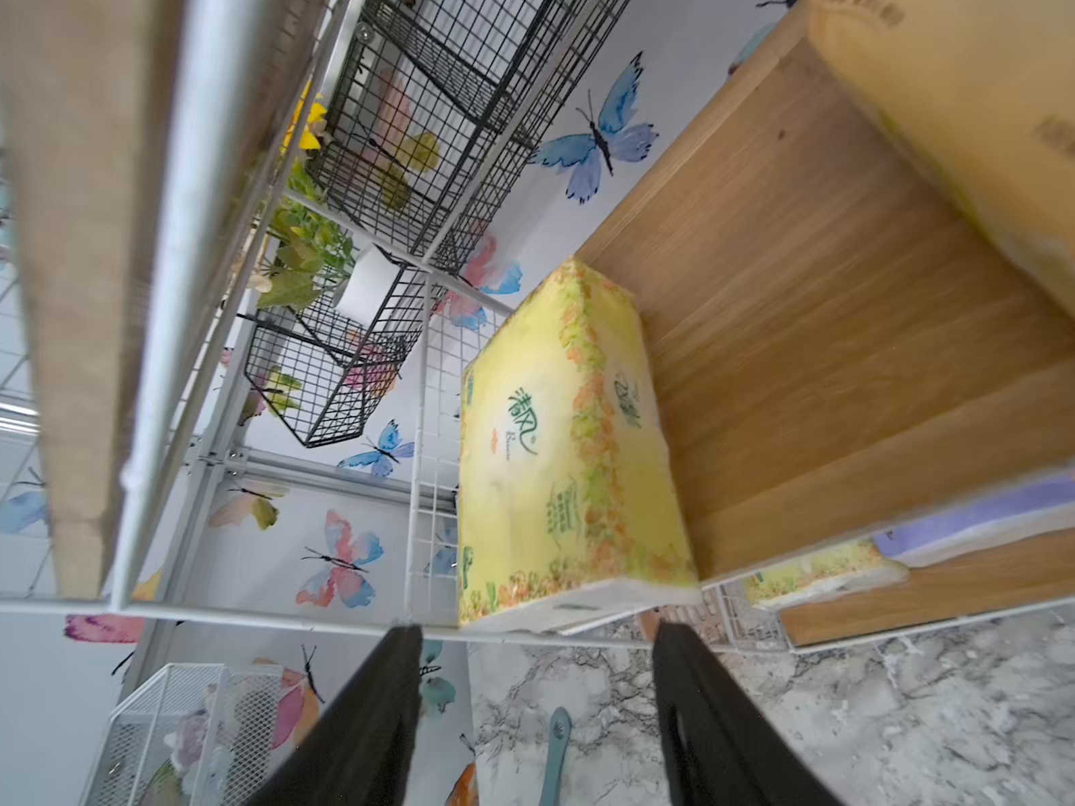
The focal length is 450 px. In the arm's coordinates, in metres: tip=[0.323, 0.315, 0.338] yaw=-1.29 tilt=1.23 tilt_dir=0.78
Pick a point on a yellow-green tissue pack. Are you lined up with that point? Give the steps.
Yellow-green tissue pack: at (569, 450)
Going straight down, the gripper lands at: (978, 669)
Error right in the image ≈ -0.019 m
Error up in the image ≈ 0.059 m
Image right, in the arm's axes = (cos(yaw), sin(yaw)) = (cos(-1.29), sin(-1.29)) = (0.277, -0.961)
Image up, in the arm's axes = (-sin(yaw), cos(yaw)) = (0.961, 0.277)
Move = error right × image right + error up × image up = -0.019 × (0.277, -0.961) + 0.059 × (0.961, 0.277) = (0.051, 0.035) m
Goal = tip + move = (0.323, 0.315) + (0.051, 0.035) = (0.374, 0.350) m
Length of the move = √(0.051² + 0.035²) = 0.062 m
Lined up (within 0.02 m)? 0.062 ≥ 0.02, so no
